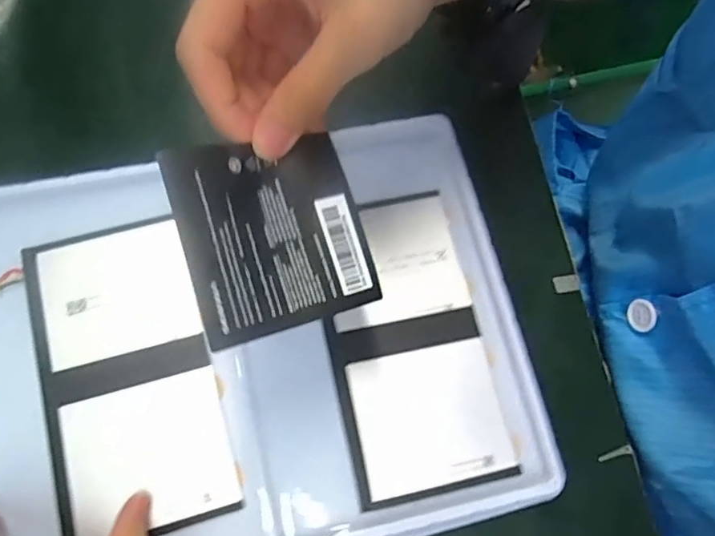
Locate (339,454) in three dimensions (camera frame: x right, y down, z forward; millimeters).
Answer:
(-10, 103, 300)

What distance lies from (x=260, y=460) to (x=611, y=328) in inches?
9.25

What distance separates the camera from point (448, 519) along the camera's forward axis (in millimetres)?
290

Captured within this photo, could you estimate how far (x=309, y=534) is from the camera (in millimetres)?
281

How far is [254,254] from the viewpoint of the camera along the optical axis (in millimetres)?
218

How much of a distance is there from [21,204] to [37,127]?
0.206 feet

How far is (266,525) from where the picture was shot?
28.0 centimetres

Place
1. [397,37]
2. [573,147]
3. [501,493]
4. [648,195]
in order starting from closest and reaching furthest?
[397,37] → [501,493] → [648,195] → [573,147]

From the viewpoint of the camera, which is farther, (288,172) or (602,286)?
(602,286)

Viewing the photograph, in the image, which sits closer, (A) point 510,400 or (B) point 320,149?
(B) point 320,149

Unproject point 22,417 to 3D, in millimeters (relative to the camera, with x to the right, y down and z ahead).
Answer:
(-183, 81, 290)

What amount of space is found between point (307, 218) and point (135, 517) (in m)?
0.172

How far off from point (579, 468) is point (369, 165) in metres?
0.254

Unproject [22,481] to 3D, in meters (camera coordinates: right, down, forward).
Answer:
(-0.177, 0.113, 0.281)

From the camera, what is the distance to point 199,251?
0.675 feet

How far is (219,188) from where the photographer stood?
213mm

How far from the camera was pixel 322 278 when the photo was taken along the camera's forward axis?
0.756 feet

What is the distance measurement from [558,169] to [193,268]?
0.336 m

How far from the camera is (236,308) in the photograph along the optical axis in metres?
0.209

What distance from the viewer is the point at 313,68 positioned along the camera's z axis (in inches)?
8.62

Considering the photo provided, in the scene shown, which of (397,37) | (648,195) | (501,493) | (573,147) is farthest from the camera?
(573,147)

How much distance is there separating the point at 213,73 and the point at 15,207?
0.183m

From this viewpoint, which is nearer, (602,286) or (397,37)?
(397,37)
